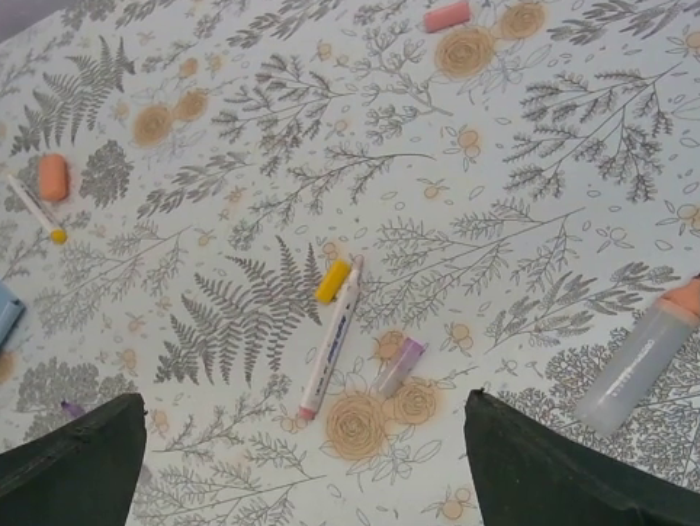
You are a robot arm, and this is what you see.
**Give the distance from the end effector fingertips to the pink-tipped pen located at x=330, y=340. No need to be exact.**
23 centimetres

